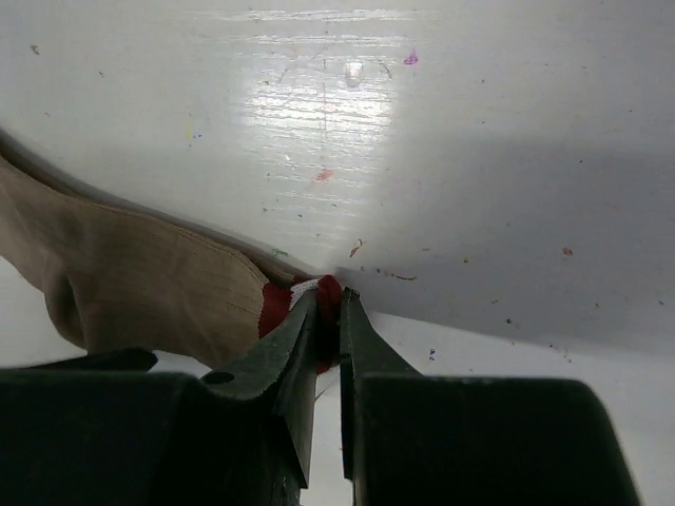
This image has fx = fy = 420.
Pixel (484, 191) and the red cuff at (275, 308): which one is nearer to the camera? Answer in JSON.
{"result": "pixel (484, 191)"}
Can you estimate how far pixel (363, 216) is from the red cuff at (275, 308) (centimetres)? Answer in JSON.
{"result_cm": 5.4}
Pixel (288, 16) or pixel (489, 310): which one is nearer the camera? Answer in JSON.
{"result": "pixel (288, 16)"}
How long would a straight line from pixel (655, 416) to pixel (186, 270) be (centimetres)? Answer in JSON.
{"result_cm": 17.9}
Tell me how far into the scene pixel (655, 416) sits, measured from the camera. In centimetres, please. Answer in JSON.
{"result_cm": 13.8}
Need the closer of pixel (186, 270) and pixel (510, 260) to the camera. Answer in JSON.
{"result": "pixel (510, 260)"}
